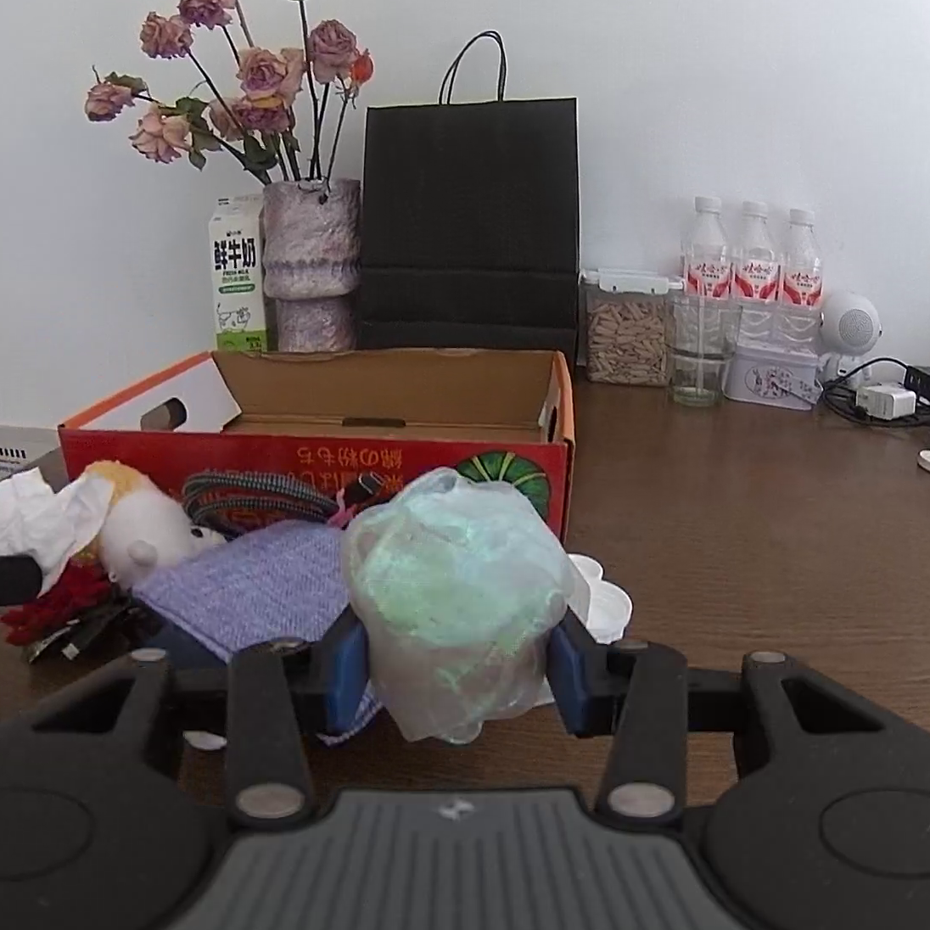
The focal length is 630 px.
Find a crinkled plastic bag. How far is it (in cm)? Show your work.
Pixel: (459, 579)
Edges: (394, 498), (526, 710)
Span in the image = √((526 - 394)² + (710 - 498)²) = 250 px
Actual span ≈ 5.3 cm
Depth = focal length · actual span / span in the image = 630 · 5.3 / 250 = 13.4 cm
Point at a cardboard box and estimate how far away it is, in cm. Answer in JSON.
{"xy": [394, 414], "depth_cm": 57.9}
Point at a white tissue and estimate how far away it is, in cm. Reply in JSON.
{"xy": [16, 518], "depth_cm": 20.3}
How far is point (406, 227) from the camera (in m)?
0.70
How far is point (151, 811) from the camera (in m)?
0.05
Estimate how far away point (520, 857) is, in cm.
4.8
